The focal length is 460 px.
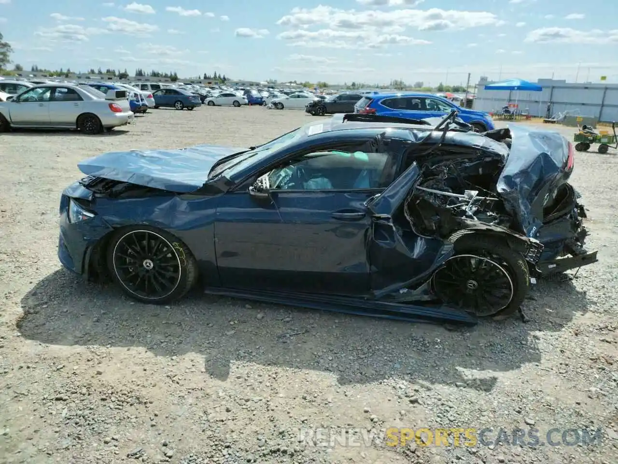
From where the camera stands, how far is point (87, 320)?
3.72 m

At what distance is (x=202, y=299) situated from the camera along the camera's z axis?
13.4ft

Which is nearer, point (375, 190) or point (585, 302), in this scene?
point (375, 190)

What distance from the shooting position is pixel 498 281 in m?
3.71

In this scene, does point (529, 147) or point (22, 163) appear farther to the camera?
point (22, 163)

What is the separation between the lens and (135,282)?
154 inches

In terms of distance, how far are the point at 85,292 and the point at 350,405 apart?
2688mm

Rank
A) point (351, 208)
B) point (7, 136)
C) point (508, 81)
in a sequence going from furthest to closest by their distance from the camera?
point (508, 81) > point (7, 136) > point (351, 208)

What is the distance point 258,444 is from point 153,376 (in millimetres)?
960

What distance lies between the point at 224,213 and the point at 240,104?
127ft

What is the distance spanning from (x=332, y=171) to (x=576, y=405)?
2.31m

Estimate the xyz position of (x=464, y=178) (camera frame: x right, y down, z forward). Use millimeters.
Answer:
(1458, -505, 4289)

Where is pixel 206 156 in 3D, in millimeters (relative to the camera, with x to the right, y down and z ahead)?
(-1075, -786, 4785)

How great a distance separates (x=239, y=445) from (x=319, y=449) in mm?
449

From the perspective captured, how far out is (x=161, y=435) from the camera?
259 cm

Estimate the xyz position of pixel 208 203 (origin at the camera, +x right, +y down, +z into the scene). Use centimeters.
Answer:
(-80, -23, 365)

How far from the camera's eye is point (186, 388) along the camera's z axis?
296cm

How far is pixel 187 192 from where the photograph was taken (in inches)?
145

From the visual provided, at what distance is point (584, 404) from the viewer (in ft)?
9.48

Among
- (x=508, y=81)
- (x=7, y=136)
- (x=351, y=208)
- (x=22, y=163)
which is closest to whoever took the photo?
(x=351, y=208)

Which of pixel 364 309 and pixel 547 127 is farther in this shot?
pixel 547 127

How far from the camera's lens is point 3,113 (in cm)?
1415

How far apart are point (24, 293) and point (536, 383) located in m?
4.25
